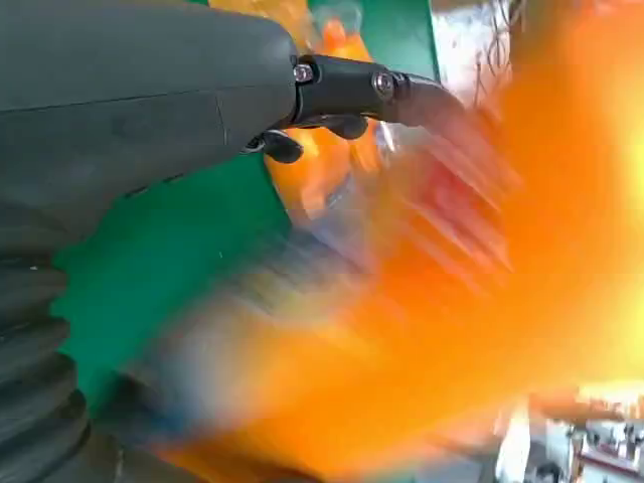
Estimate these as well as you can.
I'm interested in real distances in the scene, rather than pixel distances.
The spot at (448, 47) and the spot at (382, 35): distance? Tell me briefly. Roughly 25.4 centimetres in a straight line.
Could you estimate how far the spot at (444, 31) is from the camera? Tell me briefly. Depth: 78.4 centimetres.
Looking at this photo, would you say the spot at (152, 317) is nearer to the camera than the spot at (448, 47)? yes
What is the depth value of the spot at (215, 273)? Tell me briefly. Its depth is about 40.5 centimetres.
